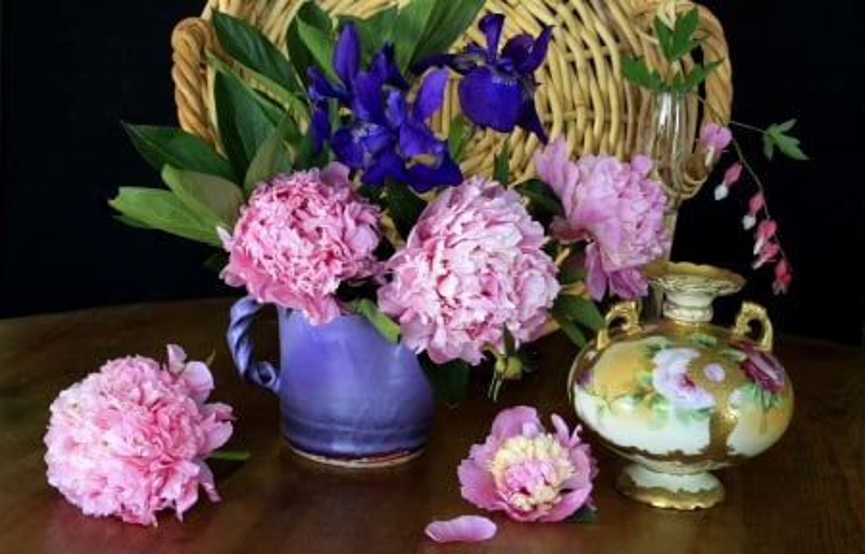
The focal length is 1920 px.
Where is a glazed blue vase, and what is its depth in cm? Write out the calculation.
Position in the image: (339, 387)
Edge pixels: (231, 322), (425, 441)
Apparent size = sqrt((425 - 231)^2 + (441 - 322)^2) = 228 px
True size: about 16.5 cm
Depth = focal length * true size / apparent size = 1920 * 16.5 / 228 = 138.9 cm
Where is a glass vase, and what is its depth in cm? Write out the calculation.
Position in the image: (666, 164)
Edge pixels: (658, 318), (669, 93)
Apparent size = sqrt((669 - 658)^2 + (318 - 93)^2) = 225 px
True size: about 19.4 cm
Depth = focal length * true size / apparent size = 1920 * 19.4 / 225 = 165.5 cm
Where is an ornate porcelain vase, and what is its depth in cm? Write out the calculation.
Position in the image: (683, 389)
Edge pixels: (662, 506), (704, 266)
Apparent size = sqrt((704 - 662)^2 + (506 - 266)^2) = 244 px
True size: about 16.8 cm
Depth = focal length * true size / apparent size = 1920 * 16.8 / 244 = 132.2 cm
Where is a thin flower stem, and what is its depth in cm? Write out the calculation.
Position in the image: (750, 170)
Edge pixels: (698, 95), (790, 270)
Apparent size = sqrt((790 - 698)^2 + (270 - 95)^2) = 198 px
True size: about 18.3 cm
Depth = focal length * true size / apparent size = 1920 * 18.3 / 198 = 177.5 cm
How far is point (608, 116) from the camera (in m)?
1.832
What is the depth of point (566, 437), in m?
1.338
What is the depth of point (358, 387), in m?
1.380
